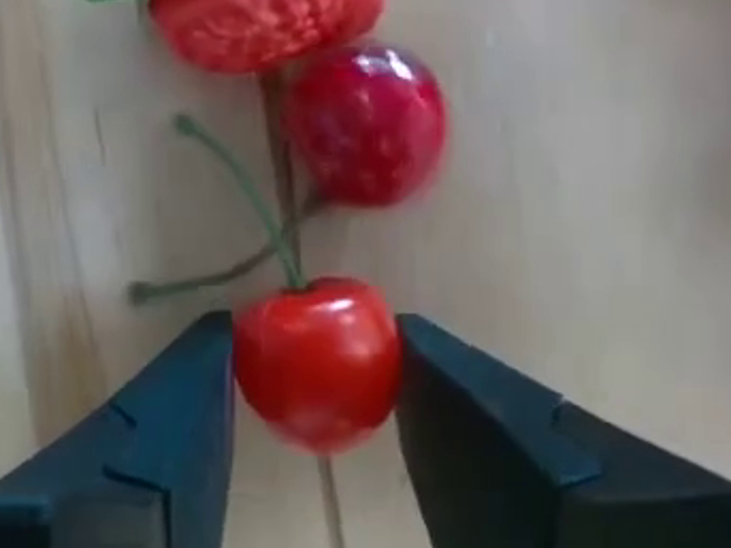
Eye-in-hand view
<question>Tell me the distance from the viewpoint to the cherry at x=363, y=109.
[A] 9.9 cm
[B] 4.6 cm</question>
<answer>[A]</answer>
<question>teleop here, will the cherry at x=363, y=109 fit between the pads at 5.2 cm open?
[A] Yes
[B] No</question>
<answer>[A]</answer>
